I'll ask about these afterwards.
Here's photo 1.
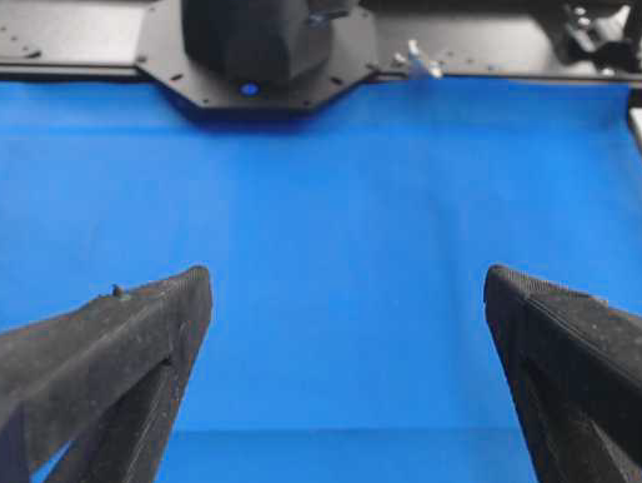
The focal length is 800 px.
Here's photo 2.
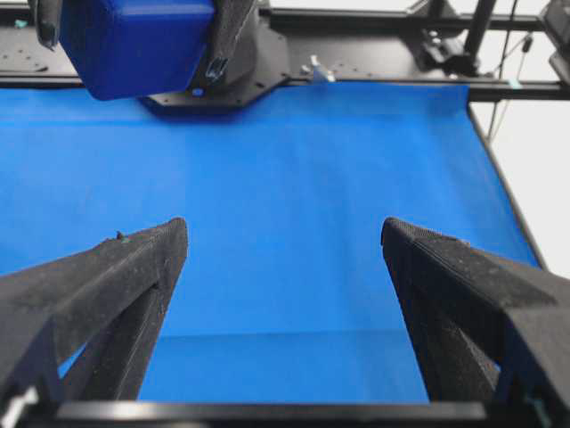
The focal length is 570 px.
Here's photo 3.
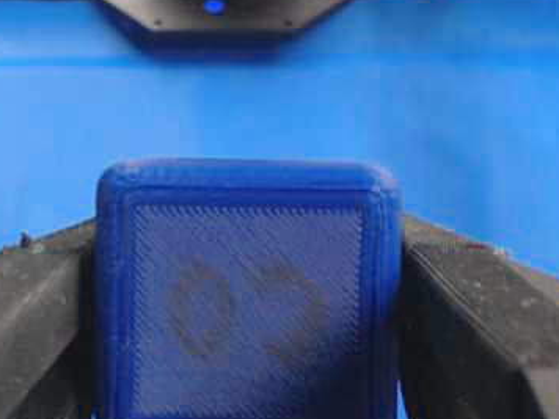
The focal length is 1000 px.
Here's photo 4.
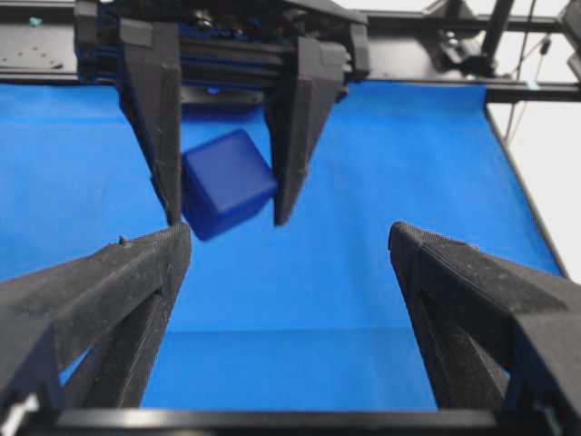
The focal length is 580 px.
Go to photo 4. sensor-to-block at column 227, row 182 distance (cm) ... 24
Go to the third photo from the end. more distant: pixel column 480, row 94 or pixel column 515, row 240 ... pixel column 480, row 94
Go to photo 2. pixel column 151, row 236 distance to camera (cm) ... 14
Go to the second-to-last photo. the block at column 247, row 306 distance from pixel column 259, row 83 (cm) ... 47
